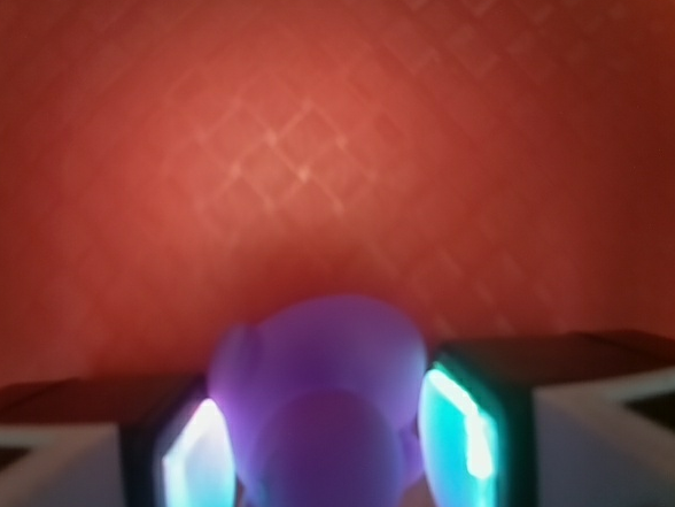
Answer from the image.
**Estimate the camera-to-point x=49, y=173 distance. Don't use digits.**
Three inches.

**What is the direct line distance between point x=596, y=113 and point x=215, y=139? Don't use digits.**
Four inches.

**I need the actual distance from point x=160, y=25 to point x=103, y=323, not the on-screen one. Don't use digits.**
Three inches.

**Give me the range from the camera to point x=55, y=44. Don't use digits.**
Three inches.

